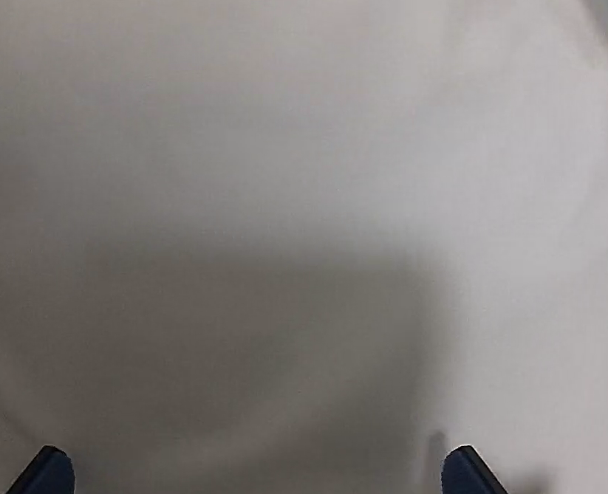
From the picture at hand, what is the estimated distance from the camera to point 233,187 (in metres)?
0.149

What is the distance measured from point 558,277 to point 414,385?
0.244 ft

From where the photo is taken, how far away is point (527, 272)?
154 mm

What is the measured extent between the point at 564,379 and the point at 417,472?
6.7 cm

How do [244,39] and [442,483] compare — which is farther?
[244,39]

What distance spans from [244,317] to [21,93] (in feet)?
0.417

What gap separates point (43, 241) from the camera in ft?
0.448

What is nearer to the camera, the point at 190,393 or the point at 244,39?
the point at 190,393

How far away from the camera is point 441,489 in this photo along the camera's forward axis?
0.403 feet

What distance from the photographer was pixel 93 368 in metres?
0.127

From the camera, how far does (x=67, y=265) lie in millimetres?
135

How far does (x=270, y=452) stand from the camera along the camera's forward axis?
0.123 metres

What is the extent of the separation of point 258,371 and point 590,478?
12.9 centimetres

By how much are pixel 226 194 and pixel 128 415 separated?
3.04 inches

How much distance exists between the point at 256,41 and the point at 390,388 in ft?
0.447

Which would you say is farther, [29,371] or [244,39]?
[244,39]

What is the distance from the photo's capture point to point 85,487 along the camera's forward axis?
0.367ft

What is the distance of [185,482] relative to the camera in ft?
0.382

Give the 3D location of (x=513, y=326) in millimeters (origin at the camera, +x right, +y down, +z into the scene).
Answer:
(74, 25, 147)

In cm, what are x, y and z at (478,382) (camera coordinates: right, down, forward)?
(5.9, 4.3, 13.9)

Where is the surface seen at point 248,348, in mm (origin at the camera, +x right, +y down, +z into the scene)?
(-17, 31, 135)
